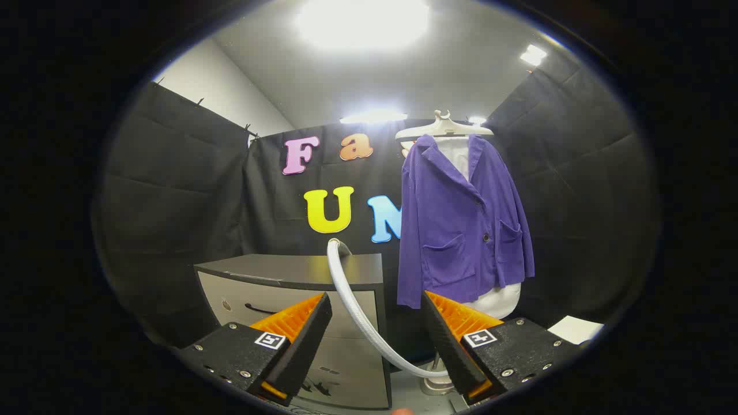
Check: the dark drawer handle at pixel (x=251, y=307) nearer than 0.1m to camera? No
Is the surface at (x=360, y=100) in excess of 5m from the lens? No
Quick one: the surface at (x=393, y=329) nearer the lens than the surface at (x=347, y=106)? Yes
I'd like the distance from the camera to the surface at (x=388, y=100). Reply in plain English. Around 2.44m.
